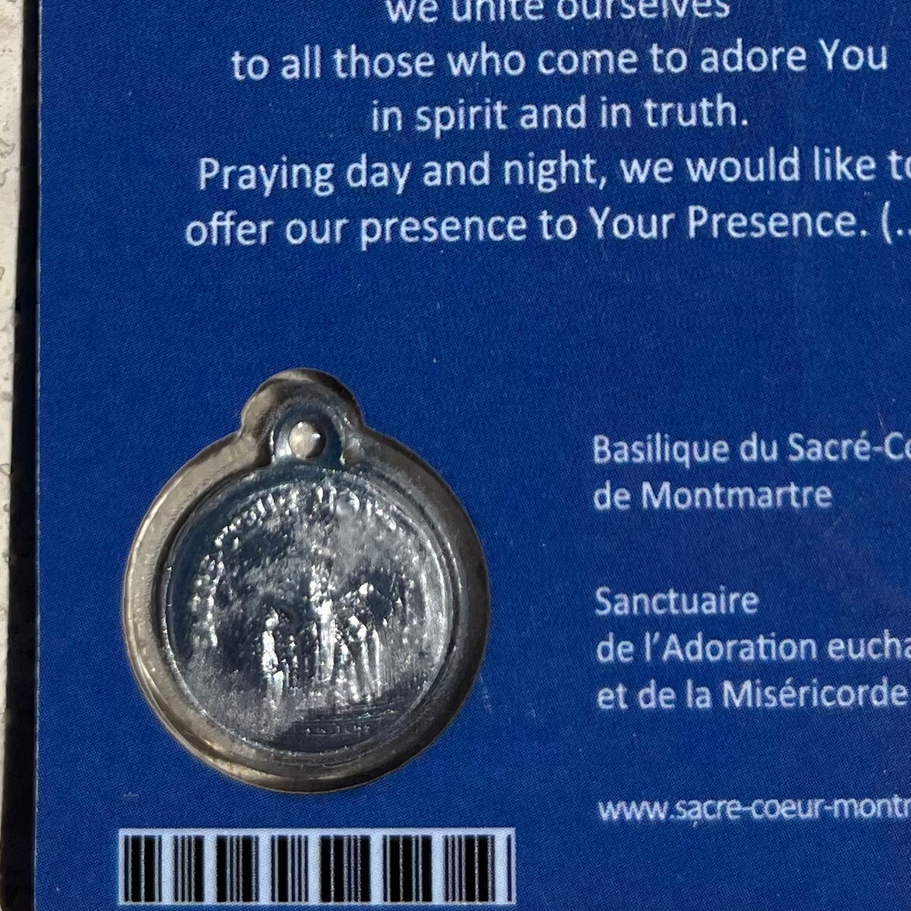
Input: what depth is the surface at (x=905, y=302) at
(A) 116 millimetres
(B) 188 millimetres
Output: (A)
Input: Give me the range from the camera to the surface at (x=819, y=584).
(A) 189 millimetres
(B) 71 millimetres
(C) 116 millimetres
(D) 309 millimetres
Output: (C)
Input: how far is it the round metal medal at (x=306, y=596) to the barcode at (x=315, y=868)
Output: 16 millimetres
